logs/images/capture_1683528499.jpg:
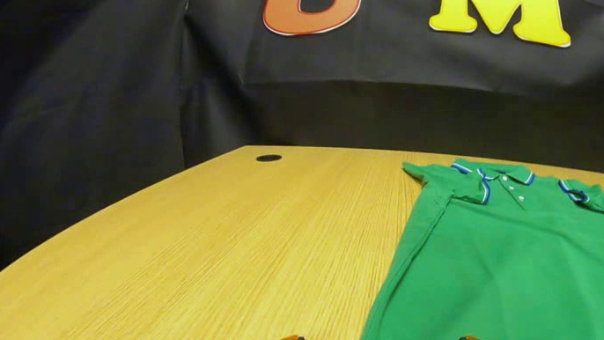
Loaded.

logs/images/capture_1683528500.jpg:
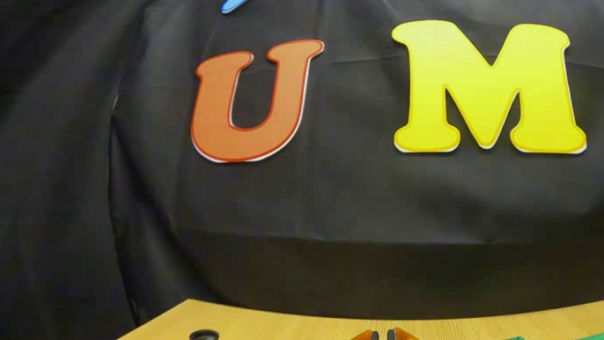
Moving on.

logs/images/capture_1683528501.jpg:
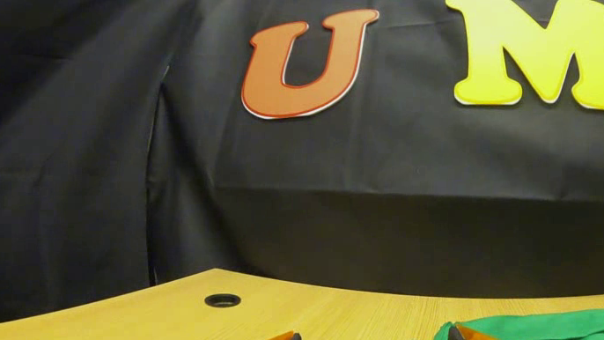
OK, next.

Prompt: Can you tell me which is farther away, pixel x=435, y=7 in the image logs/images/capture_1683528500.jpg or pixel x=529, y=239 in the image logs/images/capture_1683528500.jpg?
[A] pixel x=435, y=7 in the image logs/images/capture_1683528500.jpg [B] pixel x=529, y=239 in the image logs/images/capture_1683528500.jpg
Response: [A] pixel x=435, y=7 in the image logs/images/capture_1683528500.jpg

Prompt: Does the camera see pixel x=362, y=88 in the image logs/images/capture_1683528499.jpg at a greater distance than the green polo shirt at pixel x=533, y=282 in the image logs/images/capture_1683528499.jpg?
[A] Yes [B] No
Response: [A] Yes

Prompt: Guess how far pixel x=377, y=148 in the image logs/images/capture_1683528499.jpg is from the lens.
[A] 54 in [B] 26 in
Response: [B] 26 in

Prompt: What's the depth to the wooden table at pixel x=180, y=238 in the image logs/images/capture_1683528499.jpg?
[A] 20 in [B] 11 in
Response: [B] 11 in

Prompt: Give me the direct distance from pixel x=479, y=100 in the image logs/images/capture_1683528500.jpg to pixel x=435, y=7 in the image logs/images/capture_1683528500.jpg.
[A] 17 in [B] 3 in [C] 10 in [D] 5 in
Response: [C] 10 in

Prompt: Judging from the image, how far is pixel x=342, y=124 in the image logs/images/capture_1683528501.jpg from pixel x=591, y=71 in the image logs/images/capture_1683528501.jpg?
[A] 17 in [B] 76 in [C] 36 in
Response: [A] 17 in

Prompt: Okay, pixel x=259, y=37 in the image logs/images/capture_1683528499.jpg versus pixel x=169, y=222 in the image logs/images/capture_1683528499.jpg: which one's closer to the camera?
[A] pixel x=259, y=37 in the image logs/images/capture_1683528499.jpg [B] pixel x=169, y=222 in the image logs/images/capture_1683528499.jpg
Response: [B] pixel x=169, y=222 in the image logs/images/capture_1683528499.jpg

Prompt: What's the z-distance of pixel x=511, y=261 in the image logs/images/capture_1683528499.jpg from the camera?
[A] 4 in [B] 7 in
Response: [B] 7 in

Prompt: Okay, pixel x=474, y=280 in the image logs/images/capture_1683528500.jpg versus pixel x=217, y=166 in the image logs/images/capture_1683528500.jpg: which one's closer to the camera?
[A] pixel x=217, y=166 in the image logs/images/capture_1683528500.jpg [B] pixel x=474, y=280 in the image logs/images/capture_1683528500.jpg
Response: [B] pixel x=474, y=280 in the image logs/images/capture_1683528500.jpg

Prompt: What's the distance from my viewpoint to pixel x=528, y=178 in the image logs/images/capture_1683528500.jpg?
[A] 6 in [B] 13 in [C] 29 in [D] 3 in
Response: [B] 13 in

